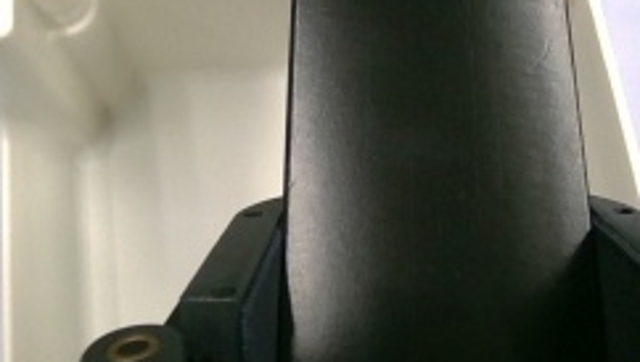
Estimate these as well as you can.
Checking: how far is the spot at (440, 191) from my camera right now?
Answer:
8.7 centimeters.
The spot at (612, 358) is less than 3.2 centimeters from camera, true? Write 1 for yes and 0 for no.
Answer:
0
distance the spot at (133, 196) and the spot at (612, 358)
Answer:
19.7 centimeters.
